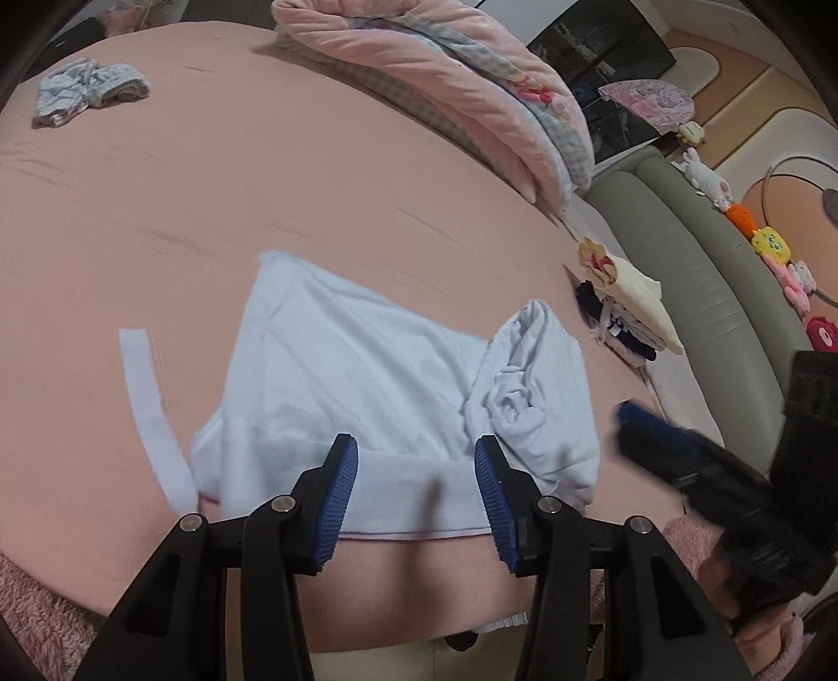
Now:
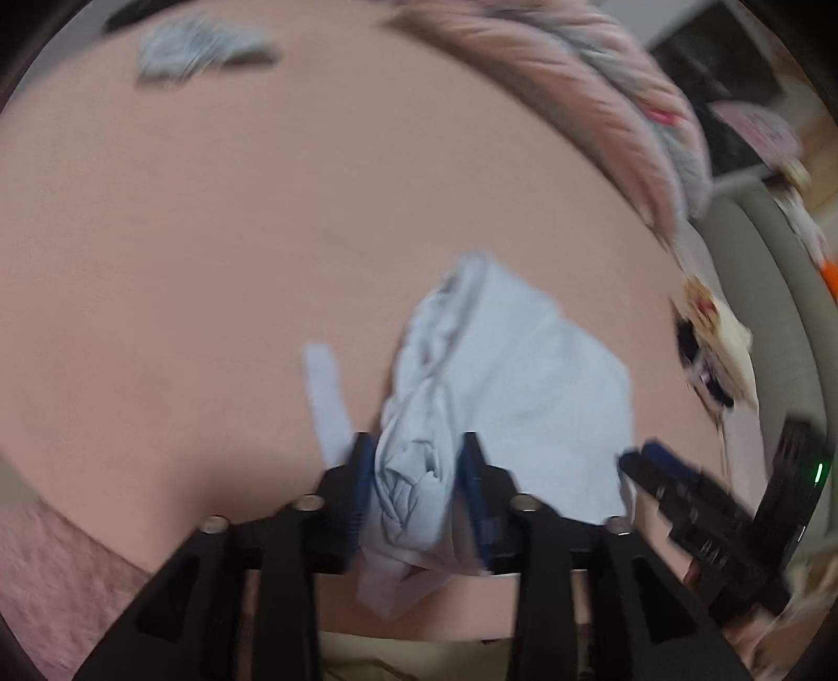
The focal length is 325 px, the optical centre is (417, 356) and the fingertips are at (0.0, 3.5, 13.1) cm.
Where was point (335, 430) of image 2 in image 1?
[148, 409]
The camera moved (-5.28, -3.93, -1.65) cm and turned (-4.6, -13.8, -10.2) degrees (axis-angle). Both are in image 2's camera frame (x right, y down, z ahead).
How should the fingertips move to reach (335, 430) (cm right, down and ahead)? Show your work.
Same point in image 1: (148, 409)
Lens distortion: large, but it has little effect on this depth
Corrected for the turn = (148, 409) rotated by (4.6, 13.8, 10.2) degrees = (258, 342)
Shift in y = 342 - 430 = -88 px
Pixels from centre = 342 - 356 = -14 px
Depth = (focal length * move down - pixels from centre * move ahead) / shift = (325 * (-3.93) - (-14) * (-1.65)) / (-88) = (-1277.25 - 23.1) / (-88) = -1300.35 / (-88) = 14.8 cm
Right of the camera = (x - centre x) * depth / focal length = (335 - 417) * 14.8 / 325 = -3.7 cm
Down from the camera = (y - centre y) * depth / focal length = (430 - 356) * 14.8 / 325 = 3.4 cm
Offset = (right, down, depth) - fingertips = (-3.7, 3.4, 14.8) - (0.0, 3.5, 13.1) = (-3.7, -0.1, 1.7) cm
Between the fingers? no
